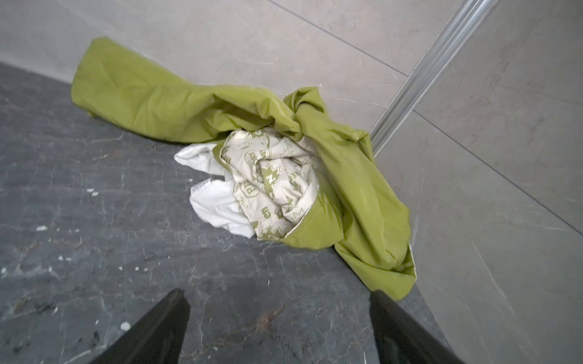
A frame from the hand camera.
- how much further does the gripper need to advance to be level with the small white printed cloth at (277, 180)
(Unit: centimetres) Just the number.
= 16.5
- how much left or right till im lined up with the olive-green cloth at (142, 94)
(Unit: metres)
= left: 0.190
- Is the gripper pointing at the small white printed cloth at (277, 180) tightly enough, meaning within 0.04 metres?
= yes
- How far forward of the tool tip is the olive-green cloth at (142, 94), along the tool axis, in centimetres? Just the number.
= 25.1
